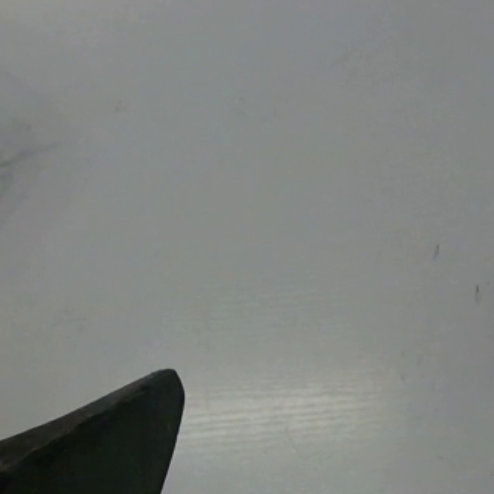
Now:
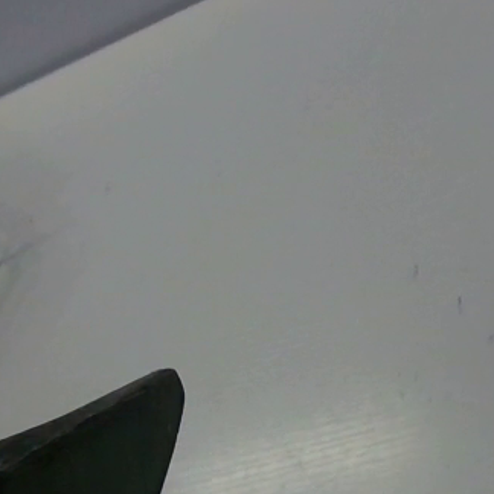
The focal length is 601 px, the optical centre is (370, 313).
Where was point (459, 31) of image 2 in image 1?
out of view
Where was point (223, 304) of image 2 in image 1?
[227, 252]
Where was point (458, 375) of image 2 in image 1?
[464, 367]
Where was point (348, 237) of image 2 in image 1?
[370, 203]
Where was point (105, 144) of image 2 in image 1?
[122, 59]
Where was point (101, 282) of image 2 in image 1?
[99, 208]
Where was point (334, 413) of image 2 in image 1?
[329, 385]
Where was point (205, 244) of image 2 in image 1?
[216, 185]
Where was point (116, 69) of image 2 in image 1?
out of view
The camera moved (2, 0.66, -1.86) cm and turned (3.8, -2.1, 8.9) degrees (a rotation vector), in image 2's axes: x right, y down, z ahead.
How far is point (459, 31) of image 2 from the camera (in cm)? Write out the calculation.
Match in image 1: out of view, so can't triangulate
Depth by eye: about 41.6 cm
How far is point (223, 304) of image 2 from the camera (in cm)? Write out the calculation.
Match in image 1: (227, 252)
Lens distortion: small
Corrected for the turn = (227, 252) rotated by (-3.8, 2.1, -8.9) degrees = (246, 313)
Shift in x = 246 - 223 = 23 px
Pixels from centre = 246 - 370 = -124 px
Depth = (focal length * move right - pixels from centre * move ahead) / shift = (601 * 2 - (-124) * (-1.86)) / 23 = (1202 - 230.64) / 23 = 971.36 / 23 = 42.2 cm
